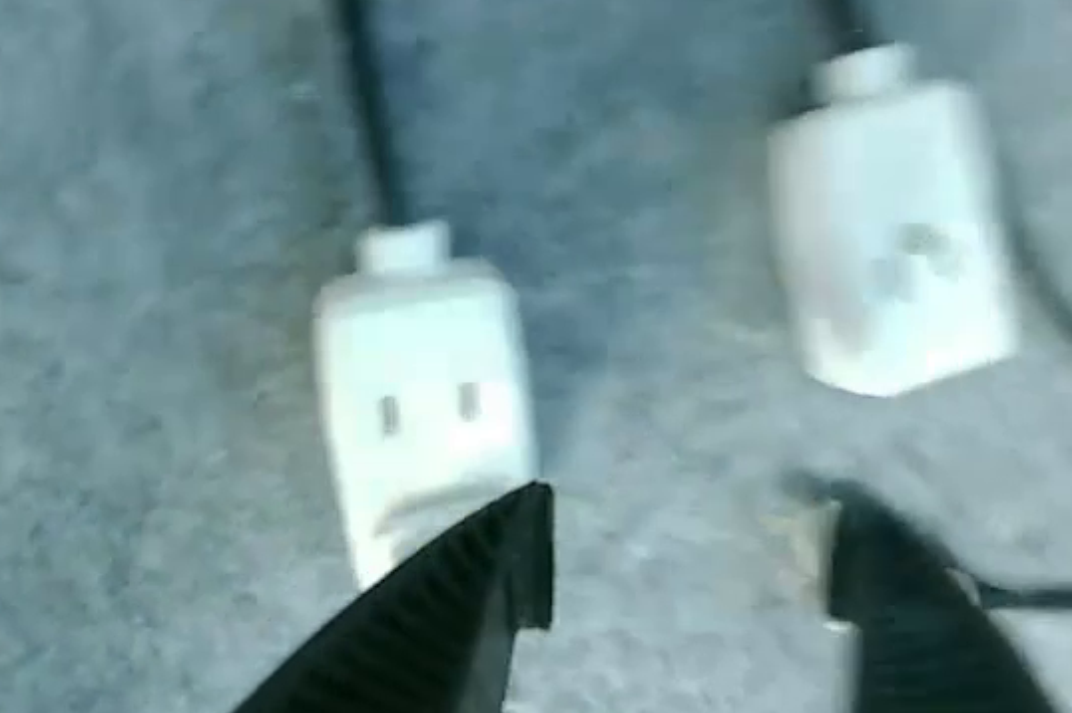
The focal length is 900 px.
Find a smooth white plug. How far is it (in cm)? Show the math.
Location: (891, 245)
Edge pixels: (856, 51), (916, 387)
Span in pixels = √((916 - 856)² + (387 - 51)²) = 341 px
True span ≈ 5.7 cm
Depth = focal length × true span / span in pixels = 900 × 5.7 / 341 = 15.0 cm
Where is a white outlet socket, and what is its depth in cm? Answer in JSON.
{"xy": [425, 421], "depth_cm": 13.6}
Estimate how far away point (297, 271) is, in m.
0.142
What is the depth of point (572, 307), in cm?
15.7
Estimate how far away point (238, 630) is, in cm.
15.6
